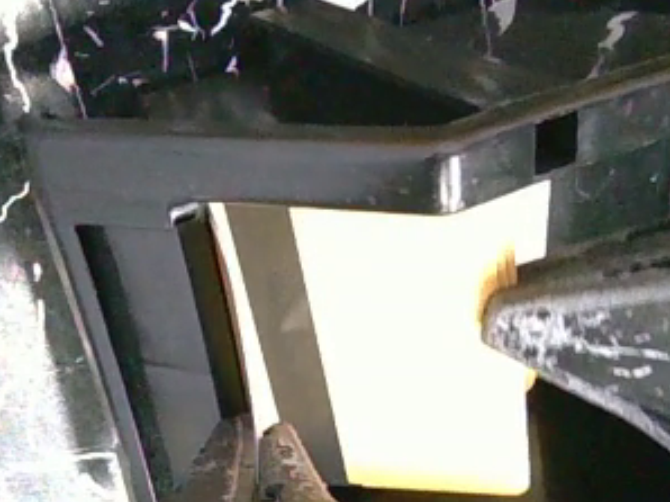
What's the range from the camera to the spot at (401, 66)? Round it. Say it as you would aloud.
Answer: five inches
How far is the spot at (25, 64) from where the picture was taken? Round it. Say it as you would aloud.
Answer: six inches
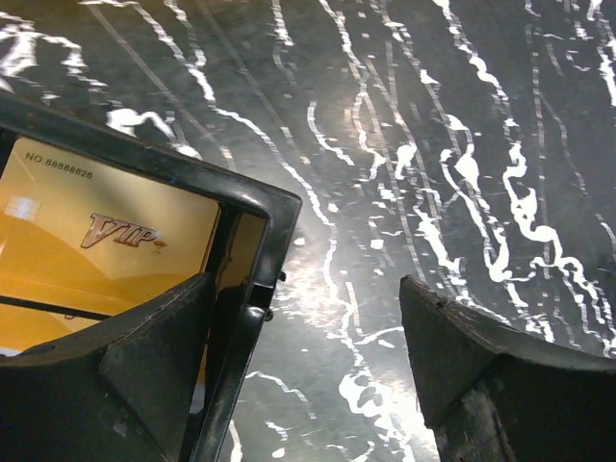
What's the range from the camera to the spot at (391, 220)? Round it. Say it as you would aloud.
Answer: nine inches
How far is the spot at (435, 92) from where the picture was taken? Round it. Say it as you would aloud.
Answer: nine inches
